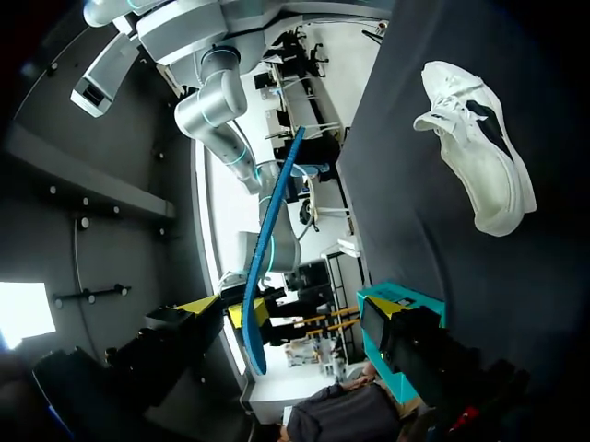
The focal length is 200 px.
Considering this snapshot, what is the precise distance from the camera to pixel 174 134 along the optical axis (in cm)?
308.1

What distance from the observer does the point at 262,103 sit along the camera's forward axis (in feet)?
11.614

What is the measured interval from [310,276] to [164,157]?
344.0 cm

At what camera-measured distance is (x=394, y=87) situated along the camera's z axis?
348 mm

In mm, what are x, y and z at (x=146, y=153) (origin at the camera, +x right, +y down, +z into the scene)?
(-2556, -1258, 2487)

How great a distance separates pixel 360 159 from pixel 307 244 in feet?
8.423

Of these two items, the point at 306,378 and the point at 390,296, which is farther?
the point at 306,378

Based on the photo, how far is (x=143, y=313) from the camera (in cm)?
185.2

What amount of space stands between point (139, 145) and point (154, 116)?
883 millimetres

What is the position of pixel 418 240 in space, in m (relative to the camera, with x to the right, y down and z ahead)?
(0.339, 0.041, 0.452)

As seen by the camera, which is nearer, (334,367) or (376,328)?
(376,328)

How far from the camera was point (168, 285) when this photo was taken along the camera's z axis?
2.640 m

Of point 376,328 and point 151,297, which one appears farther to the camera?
point 151,297

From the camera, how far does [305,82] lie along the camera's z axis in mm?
3547

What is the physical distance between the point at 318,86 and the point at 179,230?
369.0 cm

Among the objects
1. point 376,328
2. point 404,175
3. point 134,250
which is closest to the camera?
point 376,328

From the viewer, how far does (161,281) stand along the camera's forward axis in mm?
2513

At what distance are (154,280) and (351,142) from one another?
3101mm

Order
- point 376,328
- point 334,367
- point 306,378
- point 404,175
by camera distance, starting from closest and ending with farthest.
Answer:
point 376,328 → point 404,175 → point 334,367 → point 306,378

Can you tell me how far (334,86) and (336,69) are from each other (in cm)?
34.4

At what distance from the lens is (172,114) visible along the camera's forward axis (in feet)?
10.178

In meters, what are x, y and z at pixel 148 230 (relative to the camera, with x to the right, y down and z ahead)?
(-2.300, 0.079, 2.477)

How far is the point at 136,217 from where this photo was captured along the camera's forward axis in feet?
7.160
